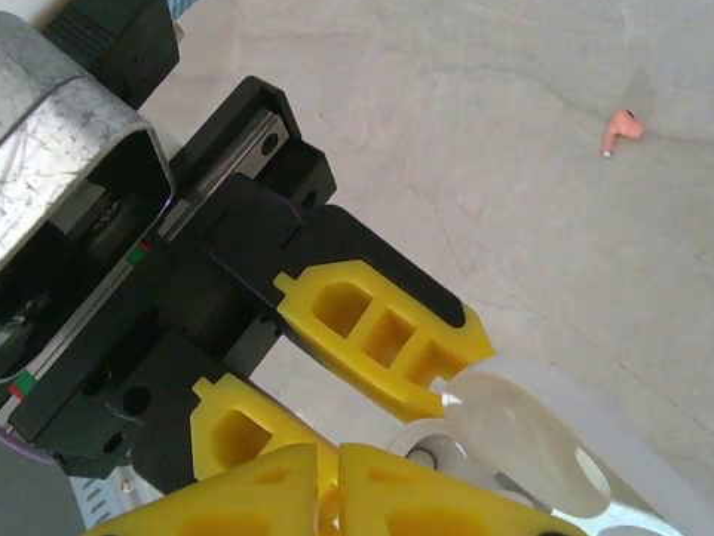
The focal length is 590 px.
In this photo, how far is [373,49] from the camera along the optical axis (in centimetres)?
49.9

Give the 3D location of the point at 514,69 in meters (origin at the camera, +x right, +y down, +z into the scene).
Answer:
(0.119, -0.151, 0.446)

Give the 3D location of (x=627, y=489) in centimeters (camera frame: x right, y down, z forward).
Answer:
(3.8, 3.1, 8.5)

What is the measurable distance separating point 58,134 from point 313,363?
1.264ft

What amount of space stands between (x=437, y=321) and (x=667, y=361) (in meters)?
0.291

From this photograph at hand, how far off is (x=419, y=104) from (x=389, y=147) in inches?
1.65

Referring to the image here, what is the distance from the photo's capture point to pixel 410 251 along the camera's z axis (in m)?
0.434

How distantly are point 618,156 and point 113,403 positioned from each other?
0.377 meters

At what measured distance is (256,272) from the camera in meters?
0.118

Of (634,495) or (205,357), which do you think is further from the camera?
(205,357)

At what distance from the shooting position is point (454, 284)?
1.362 ft

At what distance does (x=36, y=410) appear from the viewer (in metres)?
0.111

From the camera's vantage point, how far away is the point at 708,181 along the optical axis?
0.375m

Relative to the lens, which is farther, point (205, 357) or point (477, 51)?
point (477, 51)

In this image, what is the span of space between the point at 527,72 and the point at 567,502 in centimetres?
40.4

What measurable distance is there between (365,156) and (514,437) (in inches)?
15.44

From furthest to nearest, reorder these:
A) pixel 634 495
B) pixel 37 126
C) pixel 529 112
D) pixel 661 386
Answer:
pixel 529 112 > pixel 661 386 > pixel 634 495 > pixel 37 126

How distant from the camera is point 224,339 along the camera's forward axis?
14.5 cm

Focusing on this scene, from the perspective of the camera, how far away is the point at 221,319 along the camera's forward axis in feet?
0.458

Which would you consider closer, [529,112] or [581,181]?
[581,181]

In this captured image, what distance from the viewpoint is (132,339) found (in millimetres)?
118

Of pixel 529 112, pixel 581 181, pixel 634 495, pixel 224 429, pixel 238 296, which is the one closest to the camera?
pixel 634 495

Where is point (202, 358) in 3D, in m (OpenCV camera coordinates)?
(-0.031, 0.018, 0.114)
